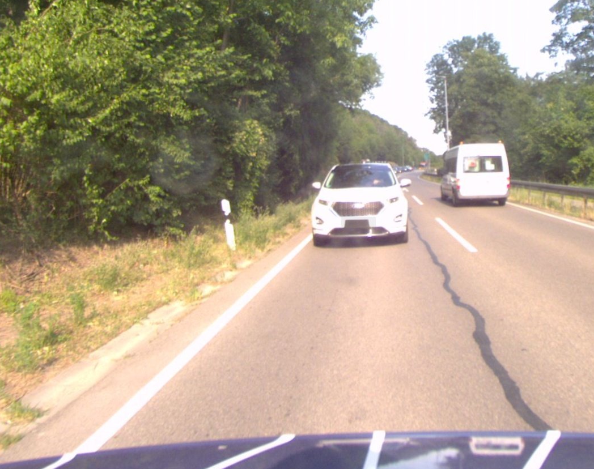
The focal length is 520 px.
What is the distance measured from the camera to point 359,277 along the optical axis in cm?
793

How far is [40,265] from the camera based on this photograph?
310 inches

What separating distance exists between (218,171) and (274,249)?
280 centimetres

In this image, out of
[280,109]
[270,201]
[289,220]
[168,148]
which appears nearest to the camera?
[168,148]

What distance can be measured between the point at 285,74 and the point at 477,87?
49009mm

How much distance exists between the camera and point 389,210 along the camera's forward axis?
974cm

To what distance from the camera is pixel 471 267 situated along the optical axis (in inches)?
321

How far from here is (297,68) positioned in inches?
722

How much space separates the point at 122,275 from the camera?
7.48 metres

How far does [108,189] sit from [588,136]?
23.7m

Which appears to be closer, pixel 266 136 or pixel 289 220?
pixel 289 220

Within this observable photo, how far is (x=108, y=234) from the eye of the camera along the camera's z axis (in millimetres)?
9640

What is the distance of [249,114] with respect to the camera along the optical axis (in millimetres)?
14960

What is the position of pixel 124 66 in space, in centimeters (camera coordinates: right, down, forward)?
(-256, -260, 818)

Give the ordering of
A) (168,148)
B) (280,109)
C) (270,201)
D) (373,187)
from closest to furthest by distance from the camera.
(168,148) → (373,187) → (280,109) → (270,201)

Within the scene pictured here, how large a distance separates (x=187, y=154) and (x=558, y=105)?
23.5 m

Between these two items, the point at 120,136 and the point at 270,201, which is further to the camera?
the point at 270,201

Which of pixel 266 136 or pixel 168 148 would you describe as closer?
pixel 168 148

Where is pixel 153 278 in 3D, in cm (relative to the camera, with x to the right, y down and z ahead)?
(-211, 63, 854)

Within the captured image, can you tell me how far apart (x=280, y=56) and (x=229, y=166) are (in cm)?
608

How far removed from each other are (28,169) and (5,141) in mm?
754

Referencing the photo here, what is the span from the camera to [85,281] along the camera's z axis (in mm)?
6690

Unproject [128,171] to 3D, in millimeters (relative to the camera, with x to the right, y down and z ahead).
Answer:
(-2694, -1080, 9033)
